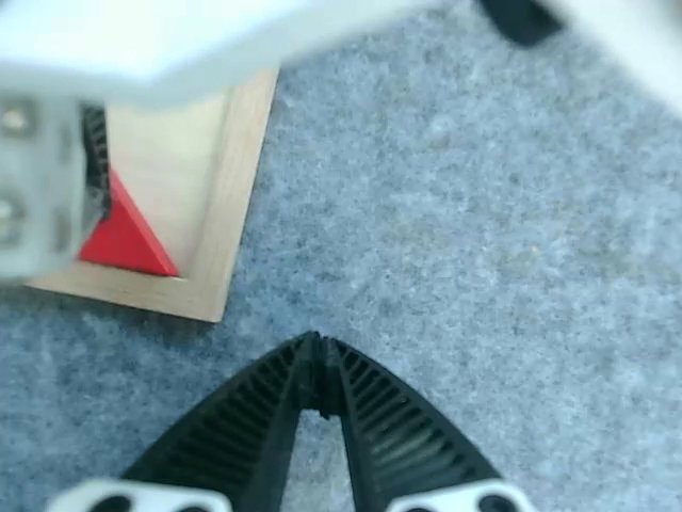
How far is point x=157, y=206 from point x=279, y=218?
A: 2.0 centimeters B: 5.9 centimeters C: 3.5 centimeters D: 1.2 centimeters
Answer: C
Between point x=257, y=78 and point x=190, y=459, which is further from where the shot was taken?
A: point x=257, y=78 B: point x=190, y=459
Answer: A
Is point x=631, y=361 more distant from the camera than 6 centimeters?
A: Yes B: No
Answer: A
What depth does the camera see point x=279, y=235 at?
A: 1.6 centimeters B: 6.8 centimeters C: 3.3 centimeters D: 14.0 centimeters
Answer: D
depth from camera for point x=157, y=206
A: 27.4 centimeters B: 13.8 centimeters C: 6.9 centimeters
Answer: B
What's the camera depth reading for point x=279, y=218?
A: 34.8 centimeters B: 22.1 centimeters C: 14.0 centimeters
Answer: C
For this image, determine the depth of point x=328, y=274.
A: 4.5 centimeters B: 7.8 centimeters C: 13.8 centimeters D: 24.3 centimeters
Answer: C
